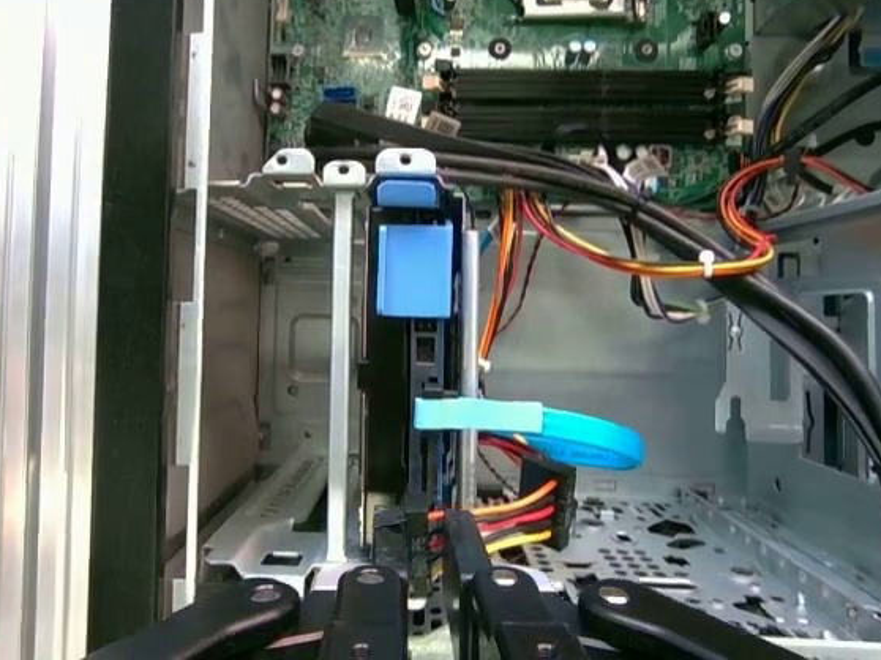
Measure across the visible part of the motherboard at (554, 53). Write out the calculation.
Real span ≈ 24.6 cm
Endpoints: (272, 53), (744, 53)
Span in pixels = 744 - 272 = 472 px
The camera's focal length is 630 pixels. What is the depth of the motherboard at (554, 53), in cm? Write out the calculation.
Distance = focal length · real span / span in pixels = 630 · 24.6 / 472 = 32.8 cm
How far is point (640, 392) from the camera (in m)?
0.332
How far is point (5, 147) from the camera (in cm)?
34.9
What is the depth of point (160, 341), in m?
0.167
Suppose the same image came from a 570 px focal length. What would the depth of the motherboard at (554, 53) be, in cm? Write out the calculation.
Distance = focal length · real span / span in pixels = 570 · 24.6 / 472 = 29.7 cm
